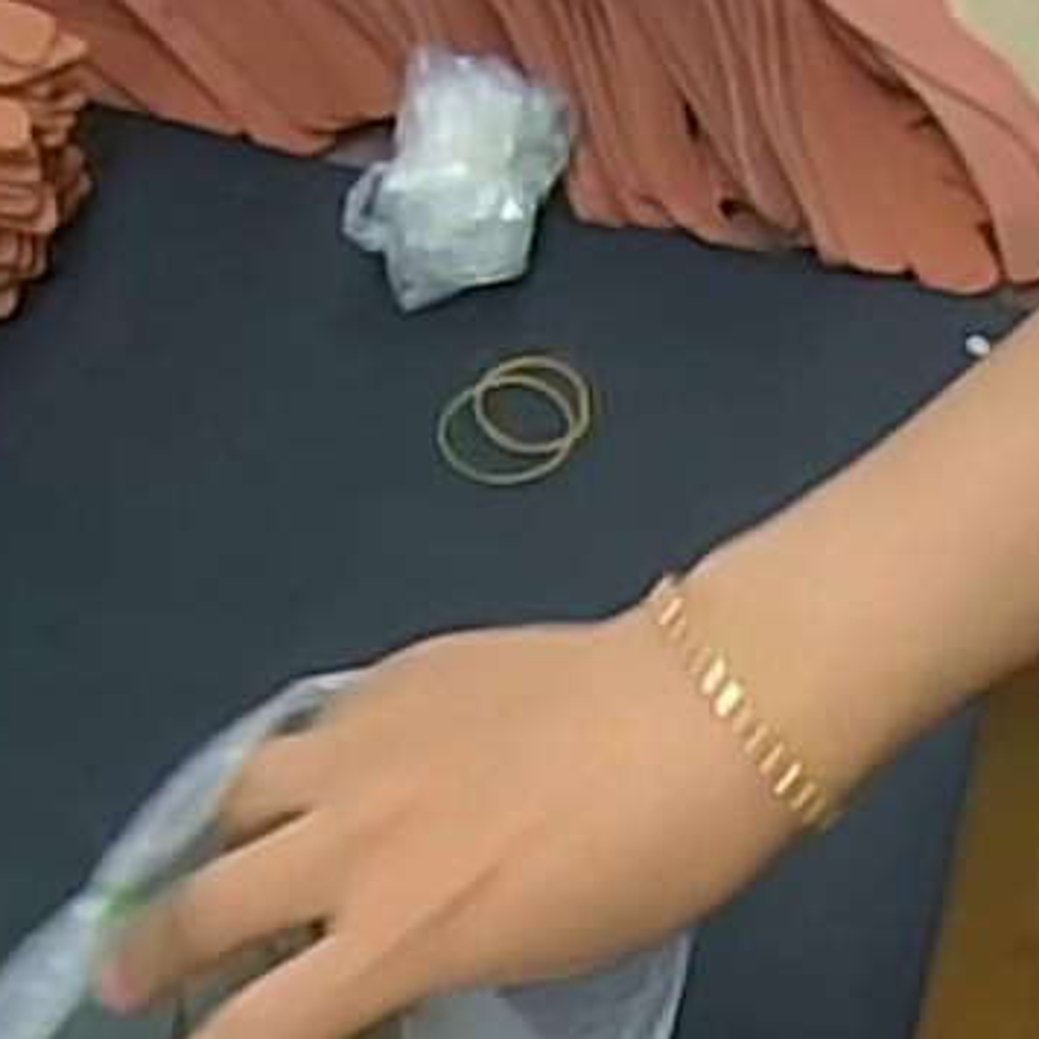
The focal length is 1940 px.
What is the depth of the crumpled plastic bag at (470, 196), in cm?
77.4
